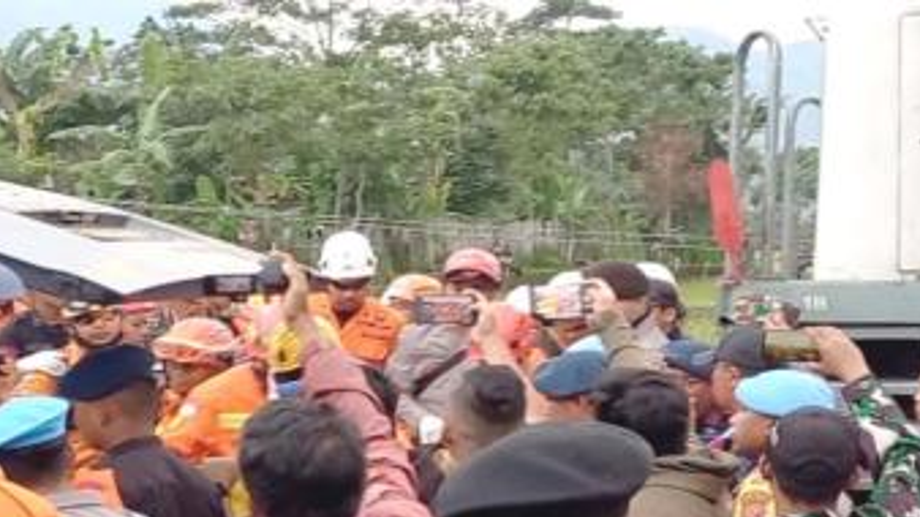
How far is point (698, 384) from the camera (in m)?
6.09
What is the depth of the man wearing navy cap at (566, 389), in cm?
445.3
